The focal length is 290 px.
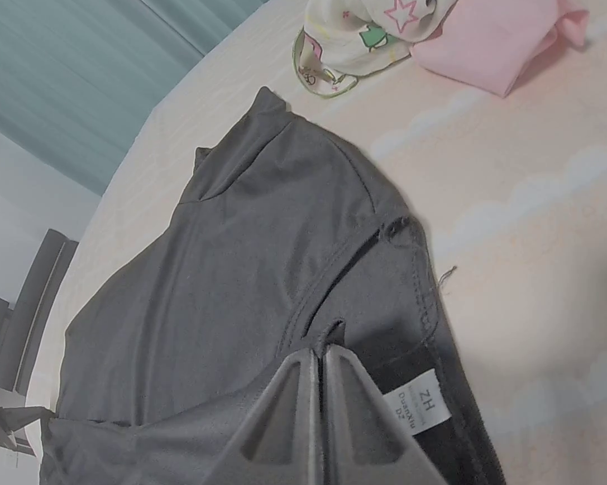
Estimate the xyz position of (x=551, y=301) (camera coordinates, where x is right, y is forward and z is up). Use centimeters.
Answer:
(9.0, 8.5, -2.5)

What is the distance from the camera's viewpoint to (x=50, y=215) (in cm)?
185.2

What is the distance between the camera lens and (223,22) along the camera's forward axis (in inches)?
45.45

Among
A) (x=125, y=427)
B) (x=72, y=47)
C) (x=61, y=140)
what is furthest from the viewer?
(x=61, y=140)

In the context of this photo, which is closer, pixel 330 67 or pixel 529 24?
pixel 529 24

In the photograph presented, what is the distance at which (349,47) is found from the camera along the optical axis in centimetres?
18.6

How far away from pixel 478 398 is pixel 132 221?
0.538m

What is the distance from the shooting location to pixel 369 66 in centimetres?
20.1

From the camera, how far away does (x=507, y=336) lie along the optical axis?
92mm

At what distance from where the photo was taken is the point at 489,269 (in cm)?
10.6

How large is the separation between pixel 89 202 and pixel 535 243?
2.880 m

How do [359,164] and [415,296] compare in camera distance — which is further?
[359,164]

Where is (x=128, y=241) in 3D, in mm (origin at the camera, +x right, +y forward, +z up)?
(-287, 434, -4)

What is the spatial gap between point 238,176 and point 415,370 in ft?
0.668

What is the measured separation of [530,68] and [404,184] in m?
0.105

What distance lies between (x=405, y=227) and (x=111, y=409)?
0.312m

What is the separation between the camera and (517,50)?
107 mm

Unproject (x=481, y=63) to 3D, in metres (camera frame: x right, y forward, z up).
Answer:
(0.102, 0.127, 0.099)

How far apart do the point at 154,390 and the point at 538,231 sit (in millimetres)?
275

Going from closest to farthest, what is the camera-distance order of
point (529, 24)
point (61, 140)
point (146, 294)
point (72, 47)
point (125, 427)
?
1. point (529, 24)
2. point (125, 427)
3. point (146, 294)
4. point (72, 47)
5. point (61, 140)

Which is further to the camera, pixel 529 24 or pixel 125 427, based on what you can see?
pixel 125 427

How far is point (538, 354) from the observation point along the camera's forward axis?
8.2cm

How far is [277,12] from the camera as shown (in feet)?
1.990
